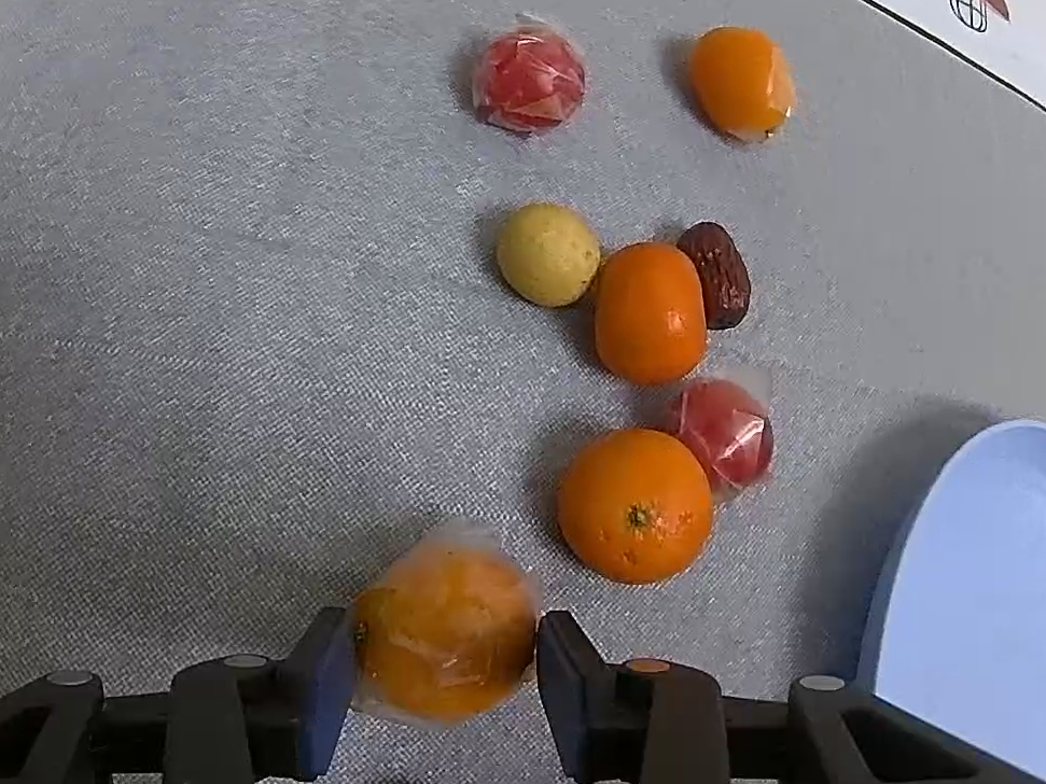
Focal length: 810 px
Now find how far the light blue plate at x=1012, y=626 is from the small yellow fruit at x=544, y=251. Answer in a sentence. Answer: A straight line from the small yellow fruit at x=544, y=251 to the light blue plate at x=1012, y=626 would be 218 mm long.
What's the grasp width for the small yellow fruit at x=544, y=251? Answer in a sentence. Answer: The real-world width of the small yellow fruit at x=544, y=251 is close to 26 mm.
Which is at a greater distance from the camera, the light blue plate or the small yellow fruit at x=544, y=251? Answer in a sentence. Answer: Between the small yellow fruit at x=544, y=251 and the light blue plate, the one that lies farther from the camera is the light blue plate.
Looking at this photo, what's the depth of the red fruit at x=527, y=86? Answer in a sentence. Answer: The z-distance from the camera to the red fruit at x=527, y=86 is 209 mm.
